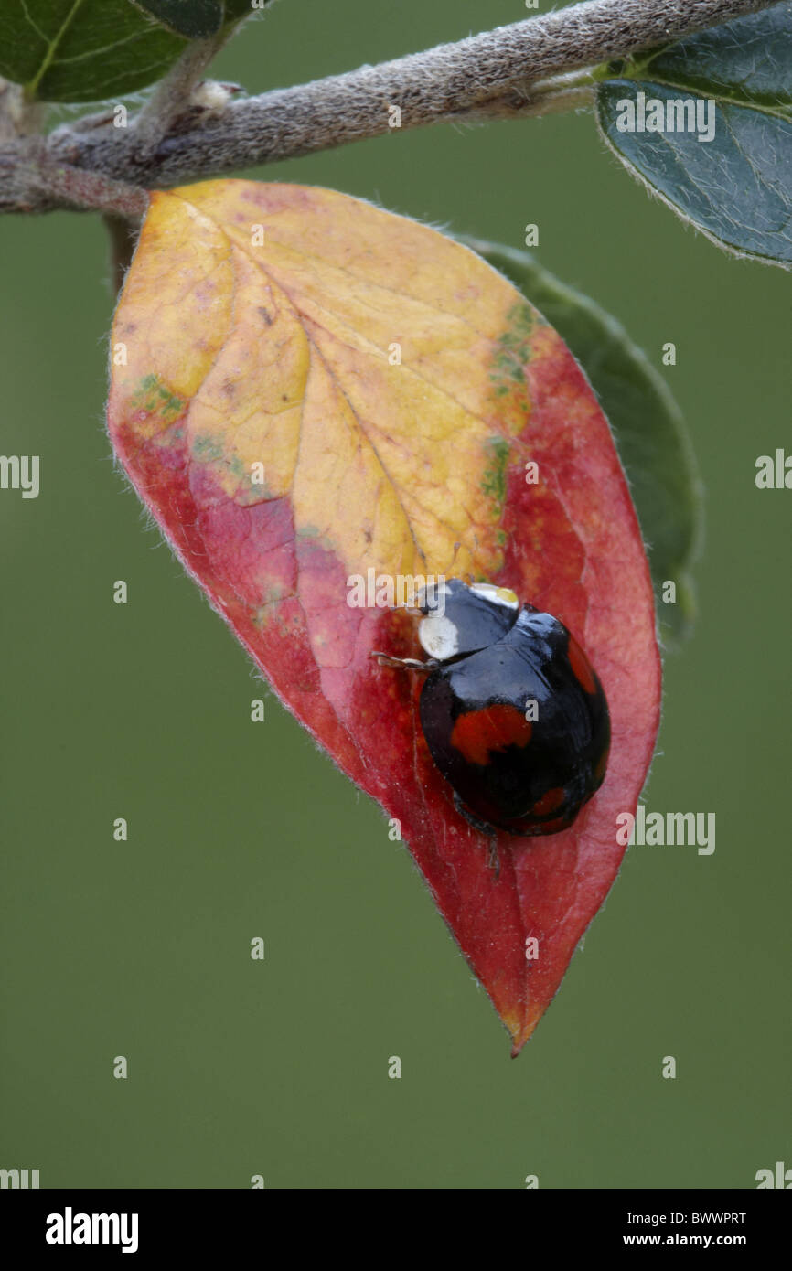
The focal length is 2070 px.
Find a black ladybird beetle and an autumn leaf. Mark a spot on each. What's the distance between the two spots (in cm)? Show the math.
Black ladybird beetle: at (508, 708), depth ≈ 5.1 cm
Autumn leaf: at (388, 473), depth ≈ 4.8 cm
Gap in the image plane ≈ 0.6 cm
Depth gap = 5.1 - 4.8 = 0.3 cm
Total distance = √(gap in the image plane² + depth gap²) = √(0.6² + 0.3²) = 0.7 cm
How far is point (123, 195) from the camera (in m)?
0.051
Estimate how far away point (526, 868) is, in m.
0.048
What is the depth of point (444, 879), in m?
0.046
